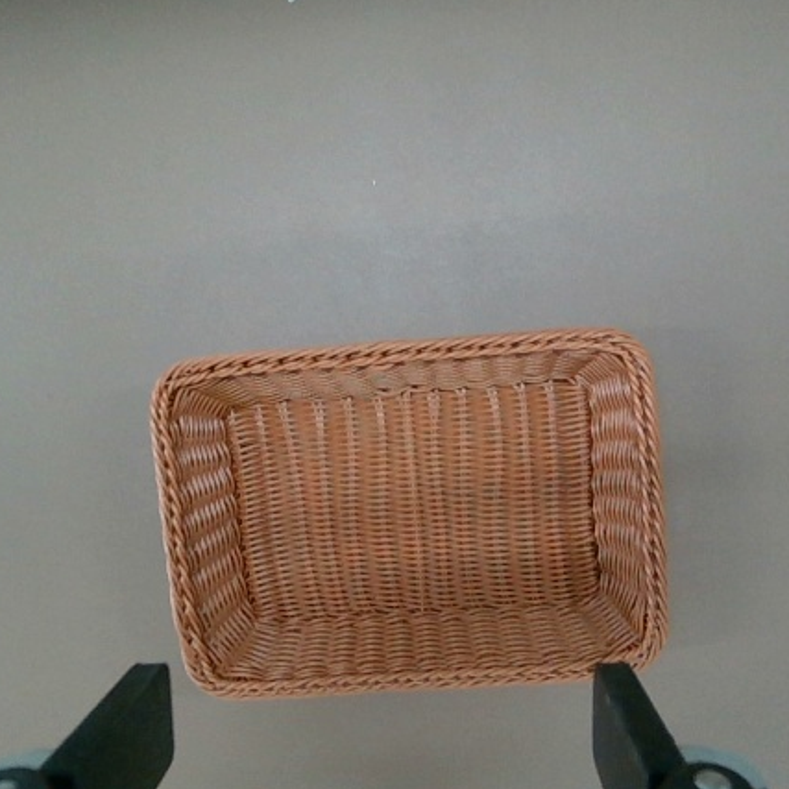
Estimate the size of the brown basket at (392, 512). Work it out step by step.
True size ≈ 33.9 cm
Edges: (165, 533), (661, 498)
Size in pixels = √((661 - 165)² + (533 - 498)²) = 497 px
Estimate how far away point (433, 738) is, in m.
0.56
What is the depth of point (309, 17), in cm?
52.6
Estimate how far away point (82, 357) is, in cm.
55.1
